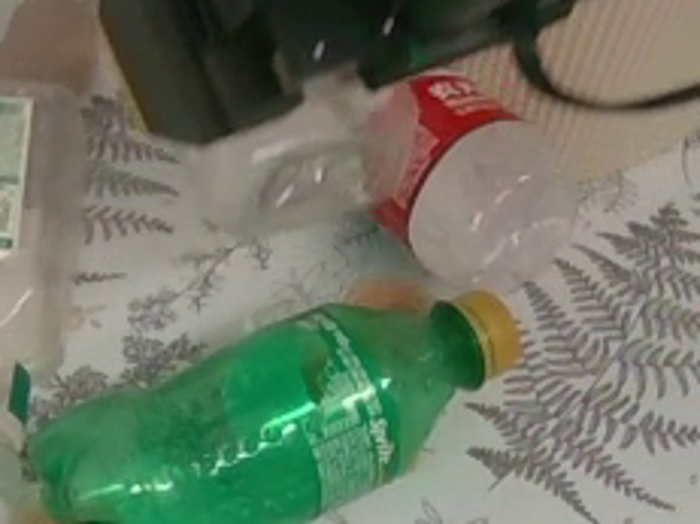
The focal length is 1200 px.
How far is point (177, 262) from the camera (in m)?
0.458
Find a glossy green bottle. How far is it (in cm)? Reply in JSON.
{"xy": [304, 413], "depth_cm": 35.2}
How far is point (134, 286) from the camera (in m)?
0.449
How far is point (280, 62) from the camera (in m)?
0.289
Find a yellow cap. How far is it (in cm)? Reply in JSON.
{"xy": [501, 343], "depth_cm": 39.4}
